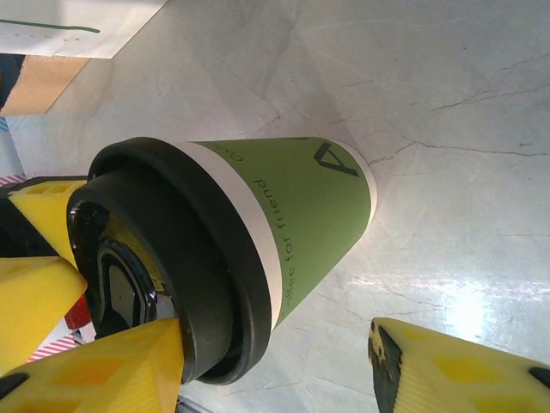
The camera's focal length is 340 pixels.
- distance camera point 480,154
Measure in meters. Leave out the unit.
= 0.142
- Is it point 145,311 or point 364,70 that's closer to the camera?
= point 145,311
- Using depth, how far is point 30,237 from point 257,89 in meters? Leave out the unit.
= 0.152
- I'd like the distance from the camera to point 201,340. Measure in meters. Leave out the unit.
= 0.090
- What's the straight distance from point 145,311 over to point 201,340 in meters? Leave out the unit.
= 0.025
